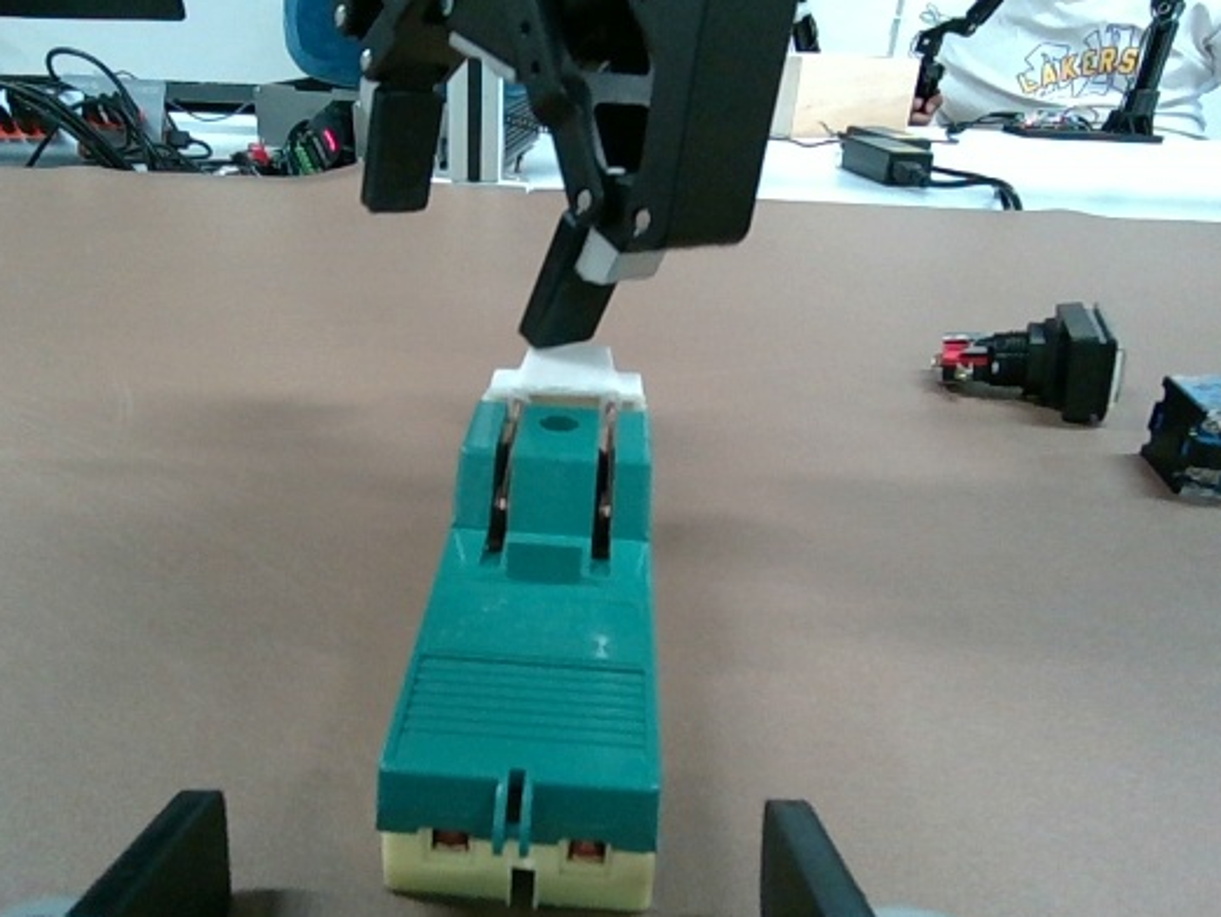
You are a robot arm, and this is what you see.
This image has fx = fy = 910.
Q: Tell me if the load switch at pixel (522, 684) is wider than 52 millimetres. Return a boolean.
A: false
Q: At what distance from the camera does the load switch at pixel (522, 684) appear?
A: 15.0 centimetres
